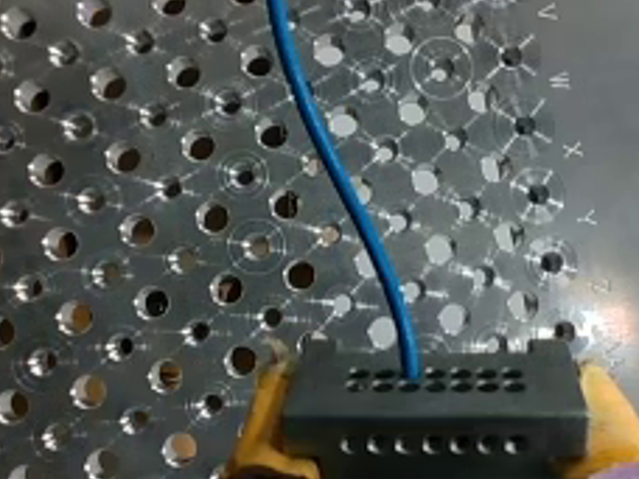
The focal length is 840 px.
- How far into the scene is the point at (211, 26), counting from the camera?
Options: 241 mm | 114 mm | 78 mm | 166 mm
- 241 mm
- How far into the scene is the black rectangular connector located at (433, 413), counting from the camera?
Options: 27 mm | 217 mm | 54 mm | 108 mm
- 108 mm
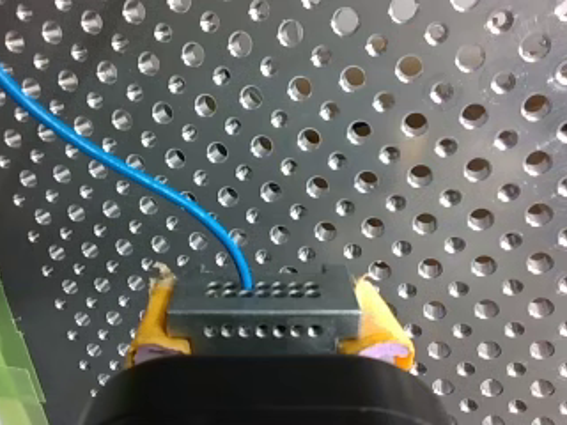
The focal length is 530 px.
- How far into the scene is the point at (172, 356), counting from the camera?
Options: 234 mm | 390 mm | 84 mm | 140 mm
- 84 mm
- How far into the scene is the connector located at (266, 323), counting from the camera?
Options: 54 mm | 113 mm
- 113 mm
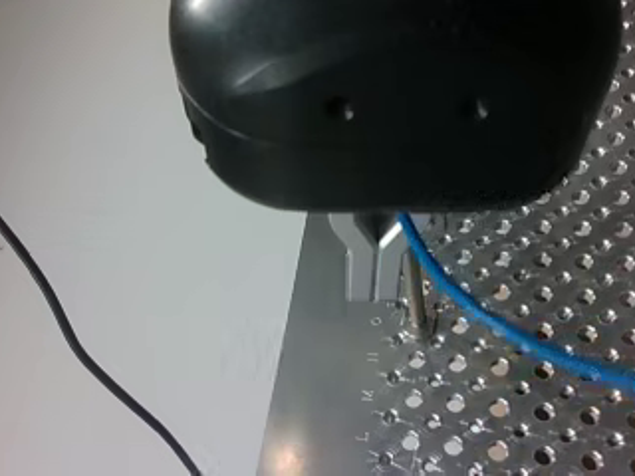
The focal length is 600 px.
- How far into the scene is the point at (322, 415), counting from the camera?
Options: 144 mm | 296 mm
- 296 mm
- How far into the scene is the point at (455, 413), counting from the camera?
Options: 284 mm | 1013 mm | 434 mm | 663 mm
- 284 mm
